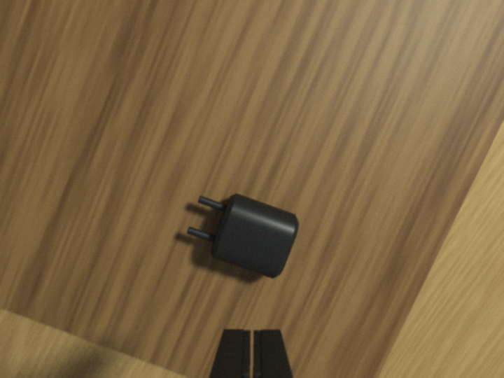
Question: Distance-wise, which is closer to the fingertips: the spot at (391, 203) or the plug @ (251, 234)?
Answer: plug @ (251, 234)

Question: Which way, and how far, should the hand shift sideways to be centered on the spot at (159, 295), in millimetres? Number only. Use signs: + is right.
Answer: -59

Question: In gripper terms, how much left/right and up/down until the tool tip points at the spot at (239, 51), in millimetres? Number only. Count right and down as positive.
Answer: [-9, -114]

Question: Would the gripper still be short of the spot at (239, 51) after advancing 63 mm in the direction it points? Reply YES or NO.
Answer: YES

